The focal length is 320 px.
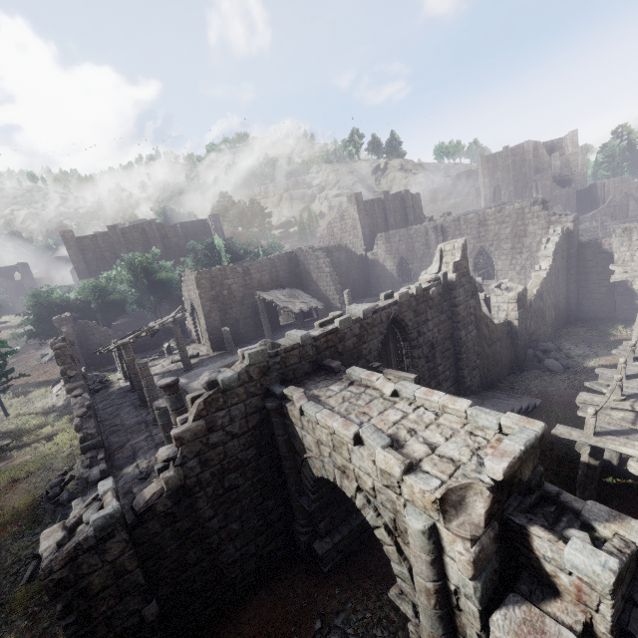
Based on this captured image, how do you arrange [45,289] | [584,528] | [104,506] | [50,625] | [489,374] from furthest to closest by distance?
[45,289], [489,374], [50,625], [104,506], [584,528]

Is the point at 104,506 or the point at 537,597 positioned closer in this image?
the point at 537,597

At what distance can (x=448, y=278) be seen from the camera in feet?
43.8

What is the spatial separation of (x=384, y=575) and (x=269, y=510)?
131 inches

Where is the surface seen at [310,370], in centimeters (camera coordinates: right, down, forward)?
(-24, 147, 916)

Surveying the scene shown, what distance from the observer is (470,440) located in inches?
205

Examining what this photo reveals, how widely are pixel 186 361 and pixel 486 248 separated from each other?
83.8 feet

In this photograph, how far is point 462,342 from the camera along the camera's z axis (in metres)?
13.8

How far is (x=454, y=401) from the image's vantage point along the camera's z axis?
19.4ft

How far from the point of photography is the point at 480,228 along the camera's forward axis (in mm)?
26641

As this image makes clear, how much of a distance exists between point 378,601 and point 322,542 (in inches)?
69.8

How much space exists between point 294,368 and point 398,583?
5069 millimetres

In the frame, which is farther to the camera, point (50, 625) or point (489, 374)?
point (489, 374)

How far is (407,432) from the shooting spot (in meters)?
5.76

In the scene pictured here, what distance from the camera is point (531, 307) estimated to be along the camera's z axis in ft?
62.3

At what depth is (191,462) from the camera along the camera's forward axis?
729cm

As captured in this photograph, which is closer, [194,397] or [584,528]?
[584,528]

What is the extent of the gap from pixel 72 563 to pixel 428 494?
21.1 feet

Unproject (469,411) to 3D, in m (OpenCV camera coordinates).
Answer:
(2.63, 1.62, 5.60)

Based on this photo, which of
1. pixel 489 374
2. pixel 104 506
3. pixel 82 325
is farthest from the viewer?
pixel 82 325

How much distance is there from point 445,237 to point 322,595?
28.2 metres

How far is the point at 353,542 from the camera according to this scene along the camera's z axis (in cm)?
895

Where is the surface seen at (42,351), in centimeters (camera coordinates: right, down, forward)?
(-3444, 403, 3972)
